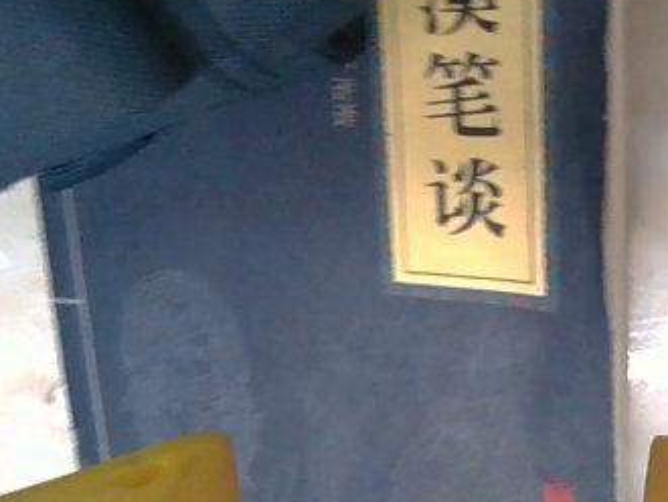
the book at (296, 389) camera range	17.3 centimetres.
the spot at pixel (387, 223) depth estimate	15.1 centimetres.
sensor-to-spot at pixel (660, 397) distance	15.1 centimetres.
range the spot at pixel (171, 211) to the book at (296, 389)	4.6 centimetres.
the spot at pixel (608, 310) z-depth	13.5 centimetres.
